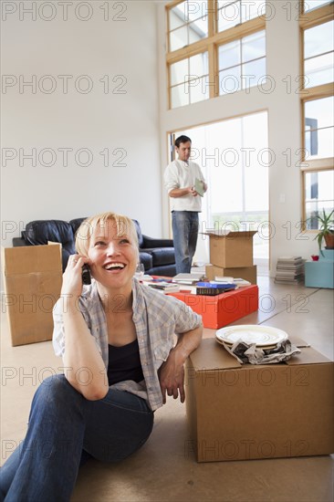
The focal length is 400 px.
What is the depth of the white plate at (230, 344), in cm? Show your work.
Edge pixels: (217, 342), (276, 347)
Physical size ≈ 19.8 cm
Apparent size = √((276 - 217)² + (347 - 342)²) = 59 px
Distance from the camera = focal length × physical size / apparent size = 400 × 19.8 / 59 = 134.2 cm
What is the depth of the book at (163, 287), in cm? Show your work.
Edge pixels: (147, 285), (179, 287)
Physical size ≈ 24.7 cm
Apparent size = √((179 - 147)² + (287 - 285)²) = 32 px
Distance from the camera = focal length × physical size / apparent size = 400 × 24.7 / 32 = 308.8 cm
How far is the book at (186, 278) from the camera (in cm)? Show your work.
Edge pixels: (172, 279), (203, 279)
Physical size ≈ 25.2 cm
Apparent size = 203 - 172 = 31 px
Distance from the camera = focal length × physical size / apparent size = 400 × 25.2 / 31 = 325.2 cm
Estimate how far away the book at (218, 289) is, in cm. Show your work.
Edge pixels: (195, 288), (235, 288)
Physical size ≈ 29.4 cm
Apparent size = 235 - 195 = 40 px
Distance from the camera = focal length × physical size / apparent size = 400 × 29.4 / 40 = 294.0 cm
